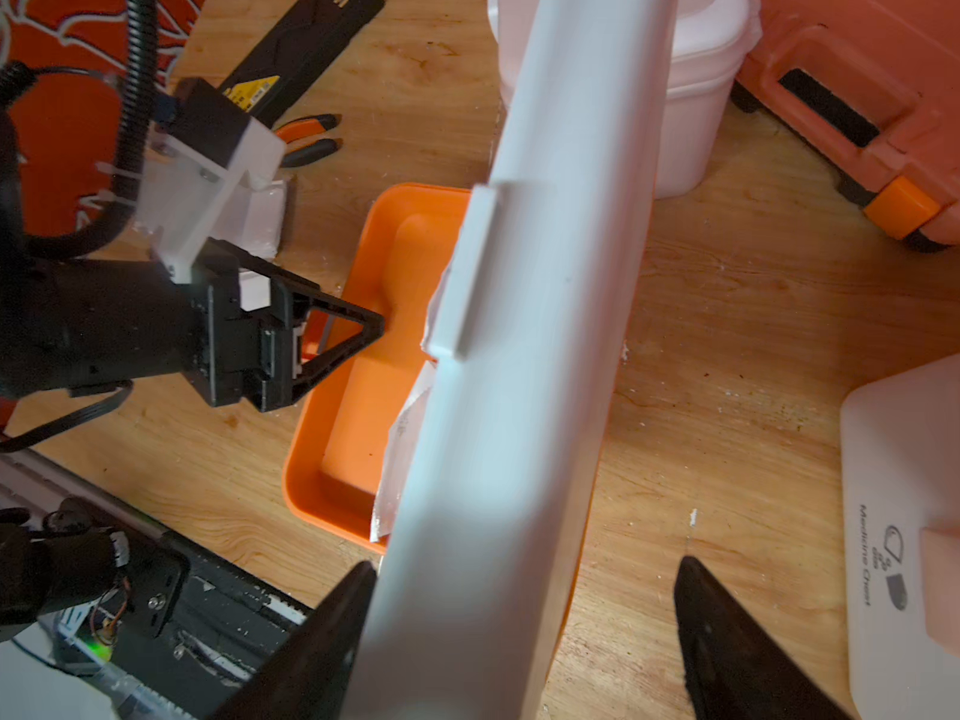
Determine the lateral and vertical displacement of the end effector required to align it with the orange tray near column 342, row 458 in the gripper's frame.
140 mm to the left, 112 mm down.
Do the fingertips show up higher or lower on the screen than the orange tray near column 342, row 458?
Lower.
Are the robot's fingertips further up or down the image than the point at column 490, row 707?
Up.
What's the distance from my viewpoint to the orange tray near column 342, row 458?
300 mm.
